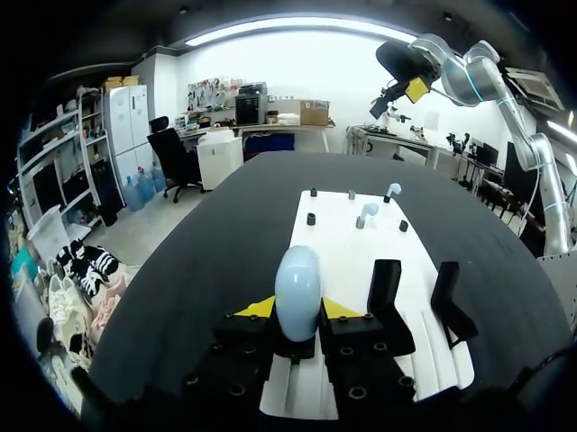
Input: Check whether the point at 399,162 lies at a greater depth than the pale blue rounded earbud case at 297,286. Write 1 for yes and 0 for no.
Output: 1
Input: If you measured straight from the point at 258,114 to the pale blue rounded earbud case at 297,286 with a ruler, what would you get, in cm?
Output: About 271.1 cm apart.
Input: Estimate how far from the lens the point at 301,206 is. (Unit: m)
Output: Roughly 0.269 m from the viewpoint.
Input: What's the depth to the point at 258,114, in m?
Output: 2.226 m.
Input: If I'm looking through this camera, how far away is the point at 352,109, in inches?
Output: It's 96.1 in away.
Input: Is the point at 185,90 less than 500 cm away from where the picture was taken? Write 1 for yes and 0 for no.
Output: 1
